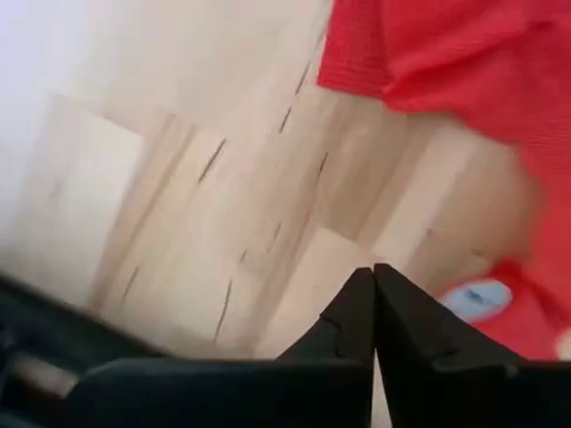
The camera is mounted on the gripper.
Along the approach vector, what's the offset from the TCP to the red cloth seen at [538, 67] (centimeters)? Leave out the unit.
8
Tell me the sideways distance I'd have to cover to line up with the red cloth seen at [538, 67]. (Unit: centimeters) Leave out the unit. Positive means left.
-8
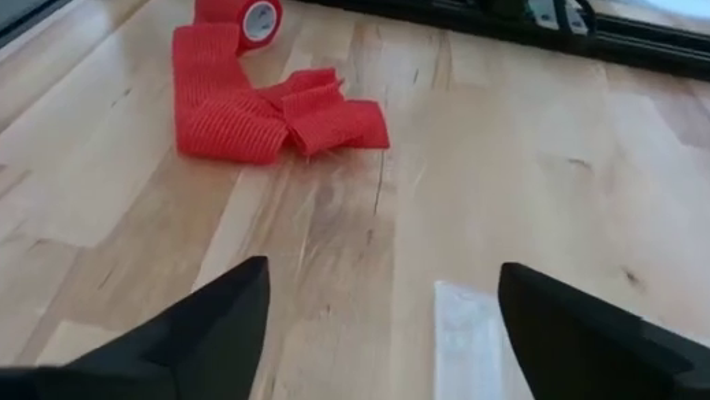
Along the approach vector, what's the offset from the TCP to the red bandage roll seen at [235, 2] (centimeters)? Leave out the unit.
24
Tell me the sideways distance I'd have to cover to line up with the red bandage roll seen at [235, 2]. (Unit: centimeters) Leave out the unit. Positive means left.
9
